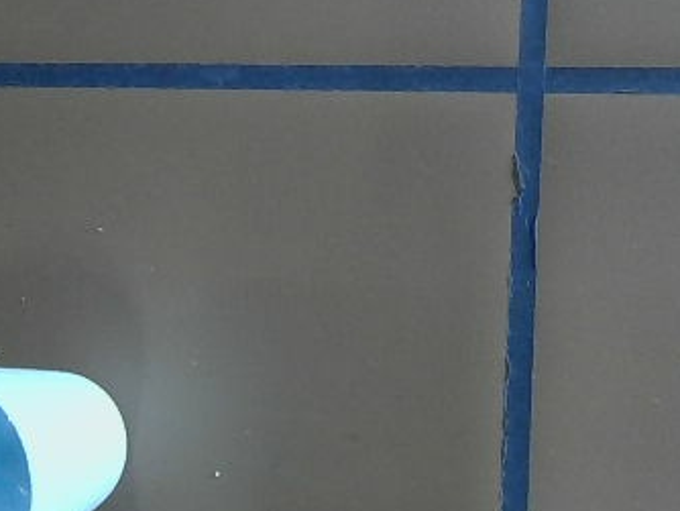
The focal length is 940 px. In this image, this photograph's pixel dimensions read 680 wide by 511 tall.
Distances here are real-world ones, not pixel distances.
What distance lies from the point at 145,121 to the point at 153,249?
51 millimetres

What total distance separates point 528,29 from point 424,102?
48 mm

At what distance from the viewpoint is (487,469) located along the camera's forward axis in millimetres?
352

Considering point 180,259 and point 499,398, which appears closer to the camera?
point 499,398

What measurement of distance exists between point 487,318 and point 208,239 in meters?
0.114

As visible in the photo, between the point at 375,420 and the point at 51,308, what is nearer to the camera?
the point at 375,420

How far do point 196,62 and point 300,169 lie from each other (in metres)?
0.061

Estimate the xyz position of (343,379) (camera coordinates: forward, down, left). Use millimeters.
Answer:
(365, 48, -1)

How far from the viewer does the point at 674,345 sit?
1.103 feet

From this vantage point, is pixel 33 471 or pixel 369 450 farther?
pixel 369 450

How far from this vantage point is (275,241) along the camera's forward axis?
37.2 cm

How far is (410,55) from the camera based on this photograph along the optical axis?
360 mm

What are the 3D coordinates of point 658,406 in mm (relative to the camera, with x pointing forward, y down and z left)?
(337, 56, -117)

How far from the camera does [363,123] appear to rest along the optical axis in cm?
36.4

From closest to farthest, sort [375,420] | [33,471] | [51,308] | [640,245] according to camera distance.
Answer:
1. [33,471]
2. [640,245]
3. [375,420]
4. [51,308]

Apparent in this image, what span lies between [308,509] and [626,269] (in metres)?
0.152

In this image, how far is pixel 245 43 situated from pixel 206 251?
83 millimetres

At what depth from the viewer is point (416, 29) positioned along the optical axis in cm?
36.0

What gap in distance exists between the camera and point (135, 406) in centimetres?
38.5

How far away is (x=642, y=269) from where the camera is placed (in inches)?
13.36

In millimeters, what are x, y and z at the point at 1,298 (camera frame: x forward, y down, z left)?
(399, 17, 136)

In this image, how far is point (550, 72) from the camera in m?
0.348

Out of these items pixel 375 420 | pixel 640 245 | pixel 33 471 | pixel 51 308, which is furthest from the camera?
pixel 51 308
